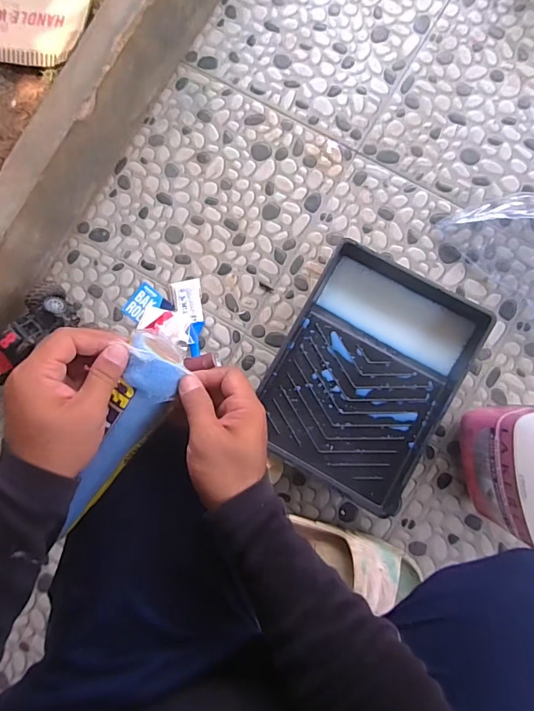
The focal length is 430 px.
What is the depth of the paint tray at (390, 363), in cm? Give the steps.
Opposite edges: (419, 275), (313, 475)
True size ≈ 39.0 cm
Size in pixels = √((419 - 313)² + (475 - 275)²) = 226 px
Depth = focal length × true size / size in pixels = 430 × 39.0 / 226 = 74.2 cm
